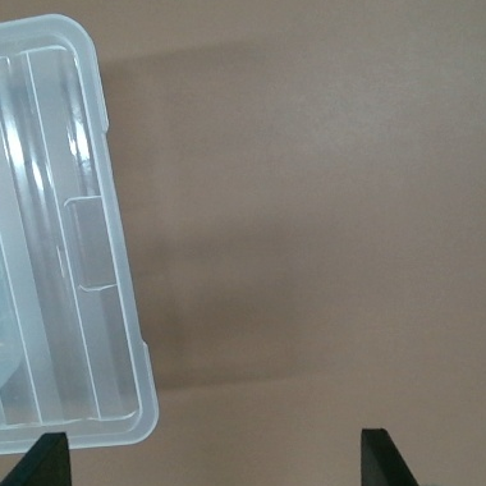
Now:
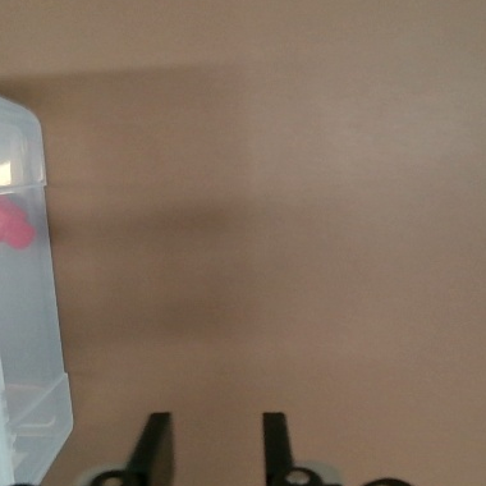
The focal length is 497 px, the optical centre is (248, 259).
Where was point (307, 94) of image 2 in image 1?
[172, 78]
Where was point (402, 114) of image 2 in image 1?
[241, 85]
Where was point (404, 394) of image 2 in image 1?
[275, 293]
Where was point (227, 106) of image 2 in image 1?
[116, 94]
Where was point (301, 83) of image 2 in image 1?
[166, 71]
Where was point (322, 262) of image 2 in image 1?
[200, 201]
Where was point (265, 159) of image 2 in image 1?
[149, 129]
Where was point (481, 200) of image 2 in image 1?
[306, 141]
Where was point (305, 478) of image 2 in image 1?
on the gripper
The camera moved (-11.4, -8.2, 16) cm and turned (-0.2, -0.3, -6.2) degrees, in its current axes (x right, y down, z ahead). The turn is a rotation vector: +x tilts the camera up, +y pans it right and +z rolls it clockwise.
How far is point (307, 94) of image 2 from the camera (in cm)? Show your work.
Same point in image 1: (172, 78)
Lens distortion: small
Without the rotation = (172, 78) rotated by (0.2, 0.3, 6.2) degrees = (195, 69)
Shift in x = 195 − 307 = -112 px
Pixels from centre = 195 − 248 = -53 px
Depth = (focal length × move right − pixels from centre × move ahead) ÷ shift = (497 × (-11.4) − (-53) × 16) ÷ (-112) = (-5665.8 − (-848)) ÷ (-112) = -4817.8 ÷ (-112) = 43.0 cm
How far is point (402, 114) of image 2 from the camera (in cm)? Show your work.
Same point in image 1: (241, 85)
Lens distortion: small
Without the rotation = (241, 85) rotated by (0.2, 0.3, 6.2) degrees = (263, 83)
Shift in x = 263 − 402 = -139 px
Pixels from centre = 263 − 248 = 15 px
Depth = (focal length × move right − pixels from centre × move ahead) ÷ shift = (497 × (-11.4) − 15 × 16) ÷ (-139) = (-5665.8 − 240) ÷ (-139) = -5905.8 ÷ (-139) = 42.5 cm
